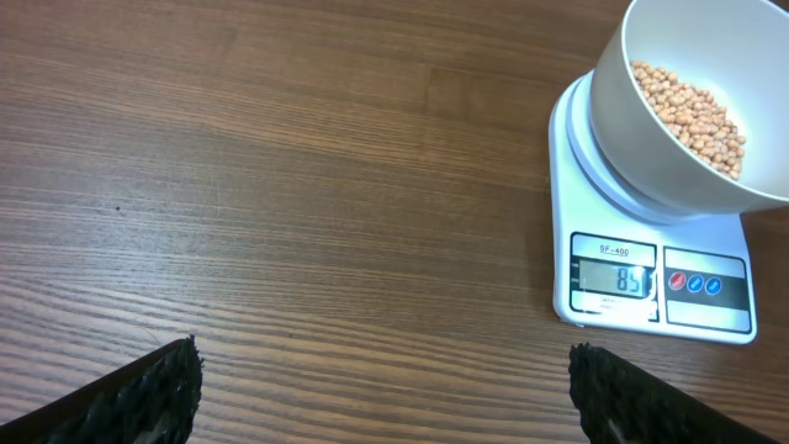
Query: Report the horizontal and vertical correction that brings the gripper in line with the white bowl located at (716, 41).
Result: 241 mm to the right, then 64 mm up.
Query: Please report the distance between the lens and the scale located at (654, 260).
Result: 284 mm.
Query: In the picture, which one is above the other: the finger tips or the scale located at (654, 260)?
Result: The scale located at (654, 260).
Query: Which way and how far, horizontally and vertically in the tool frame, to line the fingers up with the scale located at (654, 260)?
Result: 185 mm to the right, then 77 mm down.
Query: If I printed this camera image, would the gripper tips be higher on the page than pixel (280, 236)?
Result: No.
